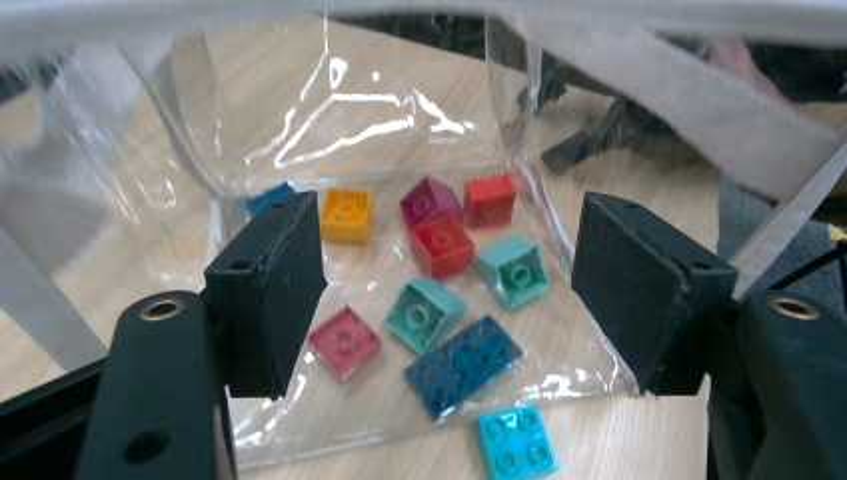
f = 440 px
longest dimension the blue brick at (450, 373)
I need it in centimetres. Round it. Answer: 6
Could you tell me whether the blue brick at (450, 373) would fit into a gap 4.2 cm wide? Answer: Yes.
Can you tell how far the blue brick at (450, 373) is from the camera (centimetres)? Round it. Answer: 24
